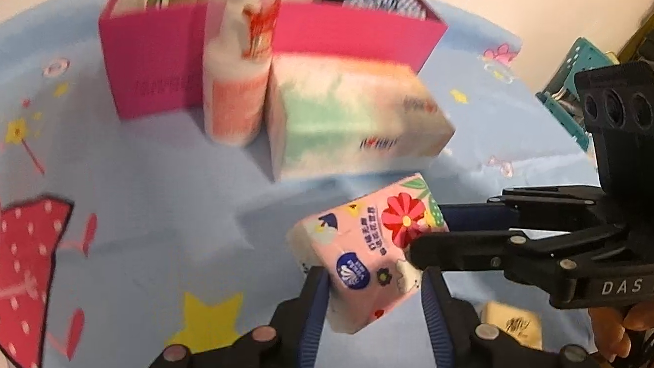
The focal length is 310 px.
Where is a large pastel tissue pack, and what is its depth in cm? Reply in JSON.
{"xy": [350, 120], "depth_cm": 18.1}
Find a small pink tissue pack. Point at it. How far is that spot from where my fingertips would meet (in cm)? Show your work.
Where the fingertips would meet: at (372, 280), depth ≈ 13.1 cm
Small pink tissue pack: at (366, 254), depth ≈ 13.2 cm
Forward = object depth − fingertip depth = 13.2 − 13.1 = 0.1 cm
Right of the fingertips ≈ -0.3 cm
Down from the fingertips ≈ -1.1 cm
Distance = √(forward² + right² + down²) = √(0.1² + (-0.3)² + (-1.1)²) = 1.1 cm
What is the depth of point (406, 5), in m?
0.257
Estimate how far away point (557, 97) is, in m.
0.767
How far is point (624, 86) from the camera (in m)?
0.103
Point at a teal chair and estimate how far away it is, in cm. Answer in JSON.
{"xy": [568, 86], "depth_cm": 72.6}
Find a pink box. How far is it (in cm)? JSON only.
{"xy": [153, 52], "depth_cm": 14.6}
